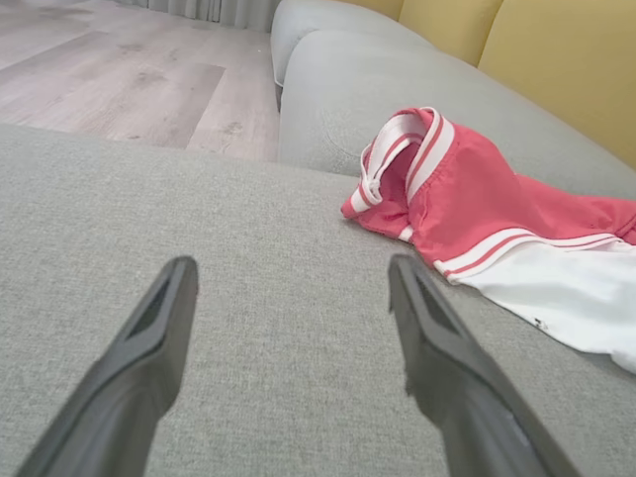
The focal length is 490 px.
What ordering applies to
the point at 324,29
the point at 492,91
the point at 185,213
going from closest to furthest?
1. the point at 185,213
2. the point at 492,91
3. the point at 324,29

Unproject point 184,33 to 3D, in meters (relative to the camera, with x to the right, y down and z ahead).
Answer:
(-0.779, -1.202, 2.759)

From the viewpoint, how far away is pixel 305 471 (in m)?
0.178

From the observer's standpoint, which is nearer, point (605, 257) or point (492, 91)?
point (605, 257)

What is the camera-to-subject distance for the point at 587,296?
0.965 ft

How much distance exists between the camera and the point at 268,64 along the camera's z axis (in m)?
2.487

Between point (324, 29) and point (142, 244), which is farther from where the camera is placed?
point (324, 29)

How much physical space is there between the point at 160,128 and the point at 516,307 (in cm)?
134.9

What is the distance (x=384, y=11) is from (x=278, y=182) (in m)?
2.560

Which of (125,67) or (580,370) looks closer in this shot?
(580,370)

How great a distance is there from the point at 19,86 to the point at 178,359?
5.813 ft

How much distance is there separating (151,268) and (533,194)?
11.00 inches

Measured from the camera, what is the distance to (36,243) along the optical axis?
0.829 ft

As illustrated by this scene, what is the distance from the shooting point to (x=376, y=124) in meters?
0.687

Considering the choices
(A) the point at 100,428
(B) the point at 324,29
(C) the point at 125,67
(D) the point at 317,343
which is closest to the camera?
(A) the point at 100,428

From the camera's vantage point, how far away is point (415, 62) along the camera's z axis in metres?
1.144

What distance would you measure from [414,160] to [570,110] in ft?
3.064

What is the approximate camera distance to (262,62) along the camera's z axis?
2.501 meters

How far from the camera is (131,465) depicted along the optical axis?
69 mm

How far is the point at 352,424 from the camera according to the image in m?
0.198

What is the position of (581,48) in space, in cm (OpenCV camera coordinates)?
(58.8, -42.5, 109.7)

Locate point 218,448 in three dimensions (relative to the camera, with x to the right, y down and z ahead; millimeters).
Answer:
(-37, 78, 178)

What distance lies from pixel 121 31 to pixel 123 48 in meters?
0.431
